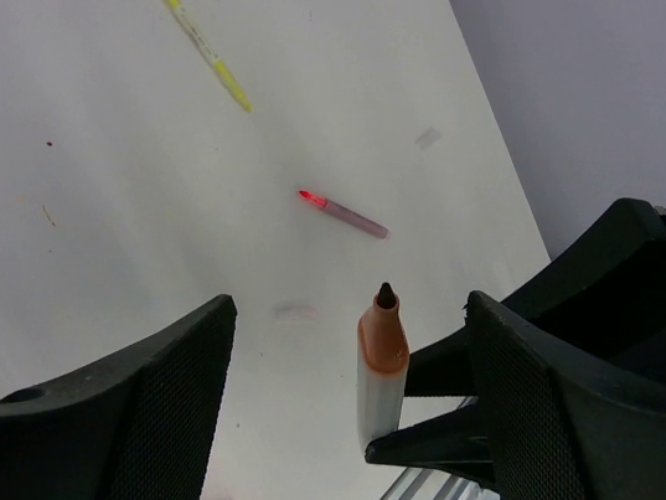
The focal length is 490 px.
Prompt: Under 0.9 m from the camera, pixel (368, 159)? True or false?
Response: true

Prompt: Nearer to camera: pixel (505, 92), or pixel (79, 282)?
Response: It's pixel (79, 282).

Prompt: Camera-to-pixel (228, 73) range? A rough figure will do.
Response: 0.39 m or so.

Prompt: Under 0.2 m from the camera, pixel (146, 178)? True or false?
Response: false

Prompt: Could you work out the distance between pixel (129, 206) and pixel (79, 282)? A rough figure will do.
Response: Somewhere around 0.06 m.

